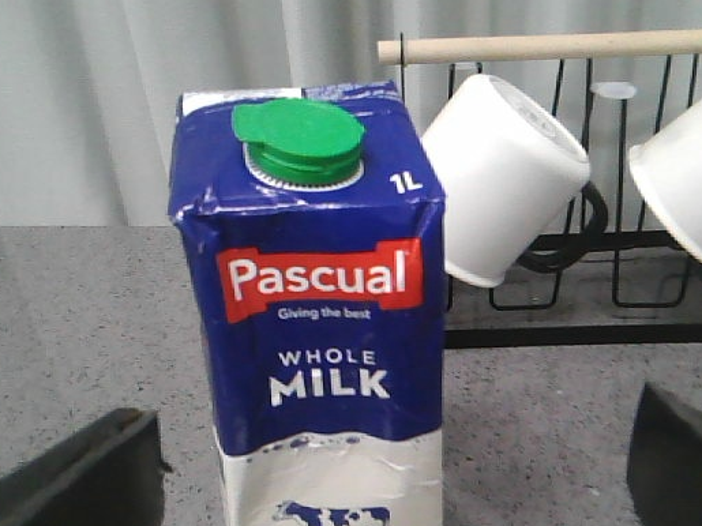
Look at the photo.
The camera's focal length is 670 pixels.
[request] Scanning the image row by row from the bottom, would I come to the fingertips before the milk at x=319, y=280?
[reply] Yes.
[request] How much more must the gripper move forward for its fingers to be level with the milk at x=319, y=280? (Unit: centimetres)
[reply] That'd be 7.5 cm.
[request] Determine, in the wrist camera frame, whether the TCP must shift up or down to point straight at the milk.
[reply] Up.
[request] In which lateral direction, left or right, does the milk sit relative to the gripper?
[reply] Left.
